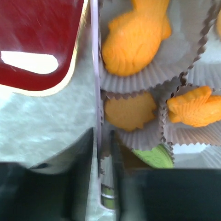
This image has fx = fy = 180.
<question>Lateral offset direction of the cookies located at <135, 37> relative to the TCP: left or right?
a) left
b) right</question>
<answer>b</answer>
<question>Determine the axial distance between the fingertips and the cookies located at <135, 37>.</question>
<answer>0.9 in</answer>
